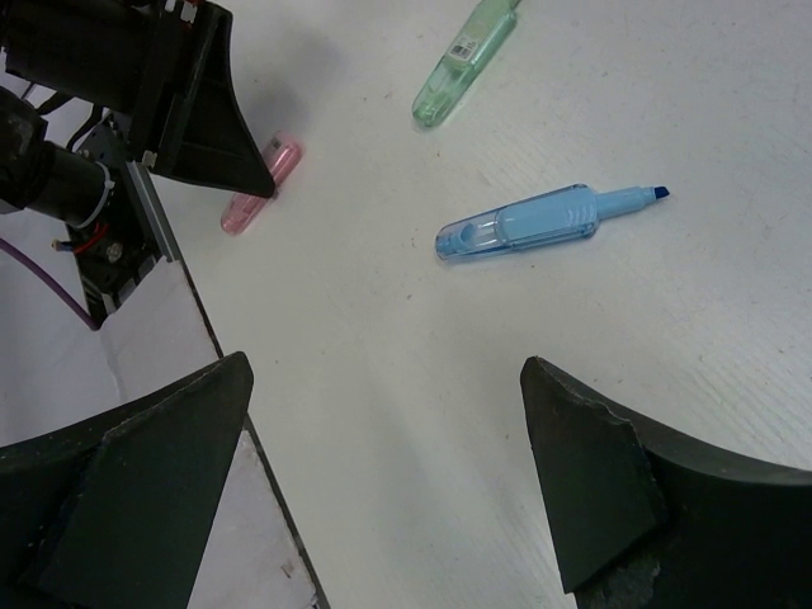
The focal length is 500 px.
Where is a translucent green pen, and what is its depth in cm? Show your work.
Pixel: (458, 66)
Opposite edges: (449, 48), (481, 70)
Size in the image = √((481 - 449)² + (70 - 48)²) = 39 px
Actual size ≈ 2.4 cm
Depth = focal length × actual size / size in the image = 500 × 2.4 / 39 = 30.8 cm
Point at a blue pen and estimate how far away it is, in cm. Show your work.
Pixel: (565, 215)
Opposite edges: (438, 252), (663, 187)
Size in the image = √((663 - 438)² + (252 - 187)²) = 234 px
Actual size ≈ 11.4 cm
Depth = focal length × actual size / size in the image = 500 × 11.4 / 234 = 24.4 cm
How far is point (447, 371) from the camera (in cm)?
26.5
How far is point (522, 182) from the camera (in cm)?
27.0
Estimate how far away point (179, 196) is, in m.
0.423
